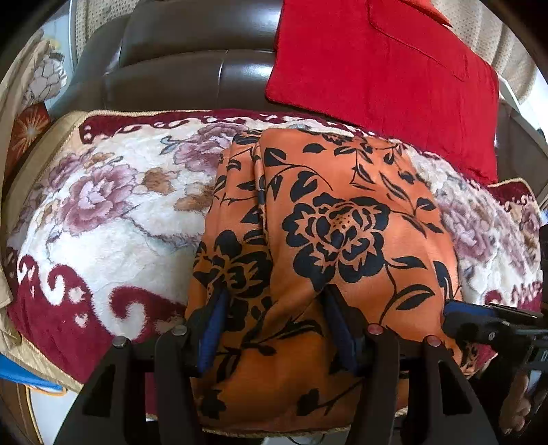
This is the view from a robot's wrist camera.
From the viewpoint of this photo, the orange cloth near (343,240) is 0.122 m away.
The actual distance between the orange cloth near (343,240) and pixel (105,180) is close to 0.293 m.
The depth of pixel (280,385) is 0.081 m.
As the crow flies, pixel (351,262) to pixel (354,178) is 0.082 m.
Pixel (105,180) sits 0.211 m from the camera.
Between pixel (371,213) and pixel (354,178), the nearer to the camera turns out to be pixel (371,213).
